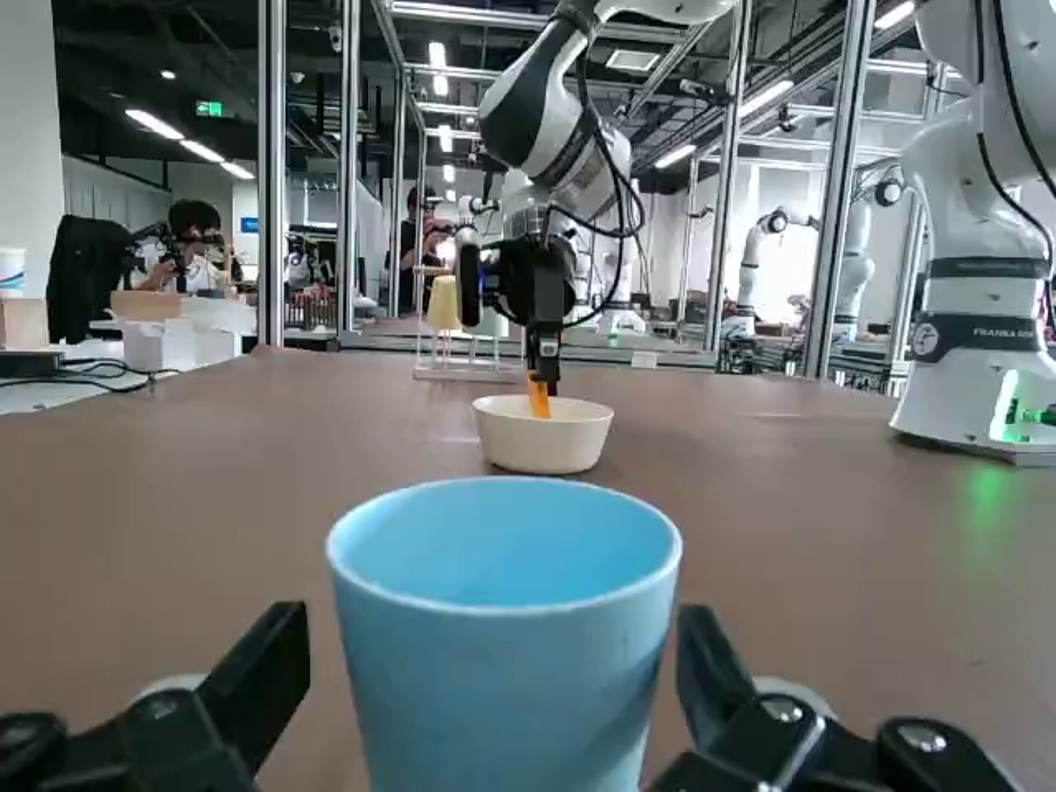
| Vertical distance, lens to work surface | 139 mm. |
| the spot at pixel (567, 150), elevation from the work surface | 284 mm. |
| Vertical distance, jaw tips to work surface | 62 mm. |
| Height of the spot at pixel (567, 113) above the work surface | 319 mm. |
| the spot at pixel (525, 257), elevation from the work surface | 173 mm. |
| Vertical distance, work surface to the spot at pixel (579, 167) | 270 mm. |
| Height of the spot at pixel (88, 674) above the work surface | 0 mm. |
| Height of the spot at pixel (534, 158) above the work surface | 274 mm. |
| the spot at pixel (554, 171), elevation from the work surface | 264 mm. |
